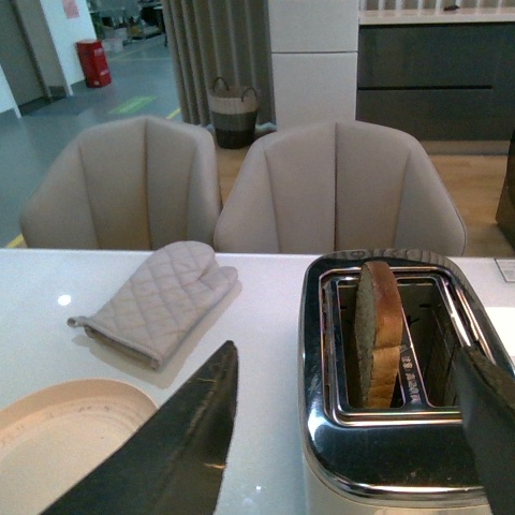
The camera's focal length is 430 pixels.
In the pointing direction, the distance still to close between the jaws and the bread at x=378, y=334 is 15.7 centimetres.
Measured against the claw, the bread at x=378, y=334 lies right.
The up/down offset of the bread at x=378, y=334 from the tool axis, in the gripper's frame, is 12.3 centimetres down.
